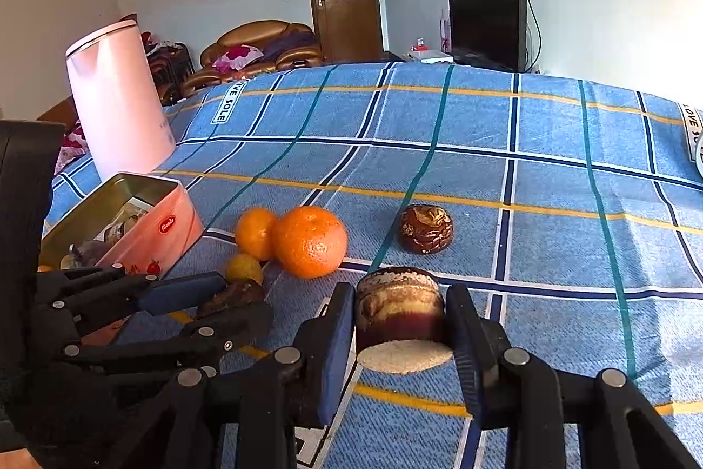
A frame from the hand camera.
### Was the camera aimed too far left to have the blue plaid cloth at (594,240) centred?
Yes.

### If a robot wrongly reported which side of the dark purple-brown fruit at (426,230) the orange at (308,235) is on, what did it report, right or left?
Right.

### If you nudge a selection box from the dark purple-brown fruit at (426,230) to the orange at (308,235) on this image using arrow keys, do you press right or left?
Left.

